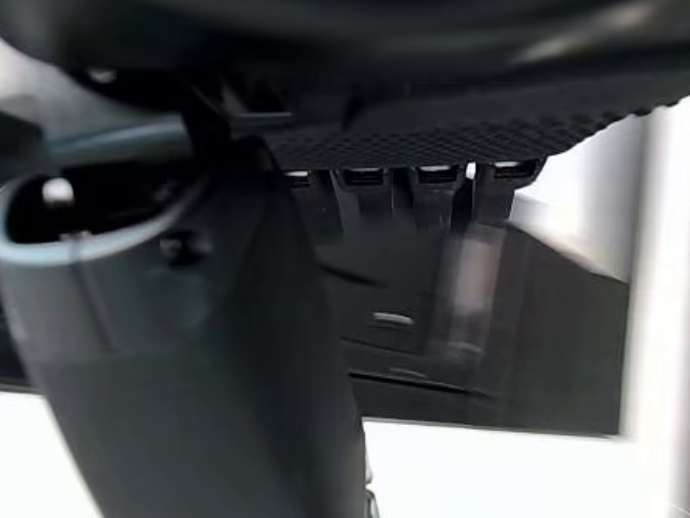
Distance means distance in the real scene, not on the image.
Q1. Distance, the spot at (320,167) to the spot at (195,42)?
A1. roughly 3.5 centimetres

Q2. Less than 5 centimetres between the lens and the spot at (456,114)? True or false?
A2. False

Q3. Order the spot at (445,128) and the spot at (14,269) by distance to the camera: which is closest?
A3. That would be the spot at (14,269).

